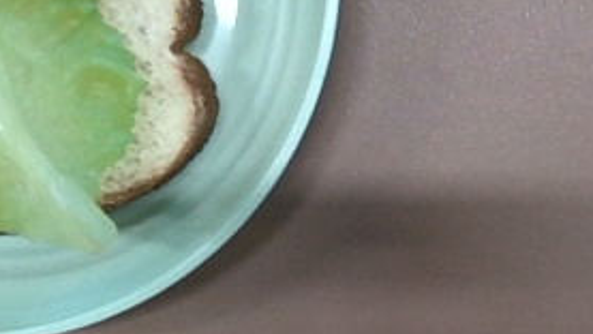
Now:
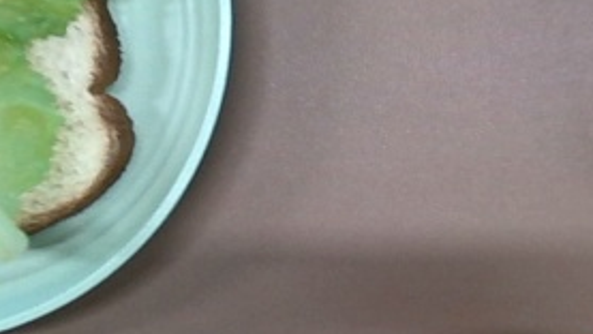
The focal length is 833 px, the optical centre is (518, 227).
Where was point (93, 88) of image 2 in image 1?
[174, 46]
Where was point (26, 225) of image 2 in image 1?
[103, 207]
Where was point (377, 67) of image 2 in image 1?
[495, 22]
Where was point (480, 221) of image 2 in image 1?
out of view
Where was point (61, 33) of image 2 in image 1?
out of view
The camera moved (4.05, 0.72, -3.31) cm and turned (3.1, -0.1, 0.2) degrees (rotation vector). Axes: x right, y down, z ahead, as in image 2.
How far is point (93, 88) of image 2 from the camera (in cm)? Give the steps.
Match in image 1: (174, 46)
Lens distortion: small
With the camera's turn undone = (174, 46) rotated by (-3.1, 0.1, -0.2) degrees = (179, 94)
Disparity in x = 179 - 93 = 86 px
Pixels from centre = 179 - 518 = -339 px
Depth = (focal length * move right - pixels from centre * move ahead) / disparity = (833 * 4.05 - (-339) * (-3.31)) / 86 = (3373.65 - 1122.09) / 86 = 2251.56 / 86 = 26.2 cm
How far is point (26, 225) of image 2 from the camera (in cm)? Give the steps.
Match in image 1: (103, 207)
Lens distortion: small
With the camera's turn undone = (103, 207) rotated by (-3.1, 0.1, -0.2) degrees = (105, 254)
Disparity in x = 105 - 26 = 79 px
Pixels from centre = 105 - 518 = -413 px
Depth = (focal length * move right - pixels from centre * move ahead) / disparity = (833 * 4.05 - (-413) * (-3.31)) / 79 = (3373.65 - 1367.03) / 79 = 2006.62 / 79 = 25.4 cm
